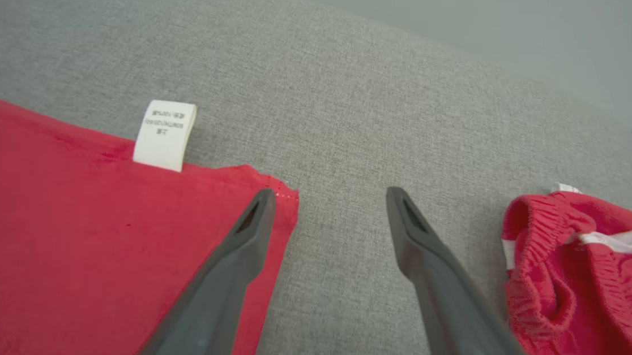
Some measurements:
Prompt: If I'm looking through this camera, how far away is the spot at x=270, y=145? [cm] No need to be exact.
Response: I'd say 16 cm.

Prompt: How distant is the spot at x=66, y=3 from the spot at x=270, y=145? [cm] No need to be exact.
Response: They're about 18 cm apart.

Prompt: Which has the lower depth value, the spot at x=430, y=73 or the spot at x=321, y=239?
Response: Looks like the spot at x=321, y=239.

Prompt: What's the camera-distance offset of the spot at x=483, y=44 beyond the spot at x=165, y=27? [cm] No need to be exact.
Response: Looks like 32 cm.

